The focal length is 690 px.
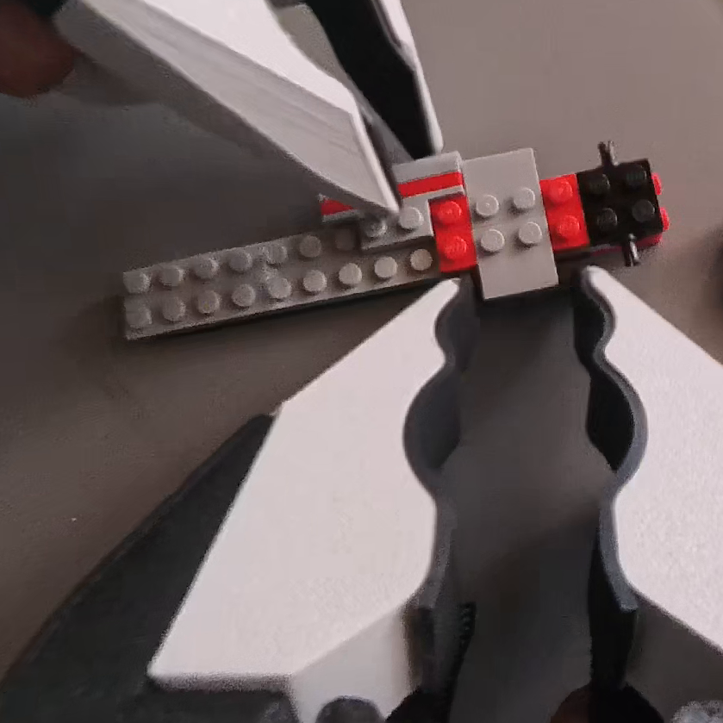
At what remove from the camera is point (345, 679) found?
0.069 meters

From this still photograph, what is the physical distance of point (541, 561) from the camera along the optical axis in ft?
0.457

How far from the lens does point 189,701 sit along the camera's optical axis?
0.222 feet

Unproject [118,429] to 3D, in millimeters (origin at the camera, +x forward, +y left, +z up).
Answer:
(175, 51, -15)

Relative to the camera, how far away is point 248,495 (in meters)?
0.088

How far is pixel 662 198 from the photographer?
14.4cm

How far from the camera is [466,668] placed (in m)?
0.140

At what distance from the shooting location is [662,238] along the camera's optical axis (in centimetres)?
14.3

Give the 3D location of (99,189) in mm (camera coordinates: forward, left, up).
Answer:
(189, 60, 42)

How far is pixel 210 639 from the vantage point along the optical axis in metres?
0.072

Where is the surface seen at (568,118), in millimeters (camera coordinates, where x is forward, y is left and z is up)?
(155, -49, 57)

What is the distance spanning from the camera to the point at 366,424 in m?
0.096
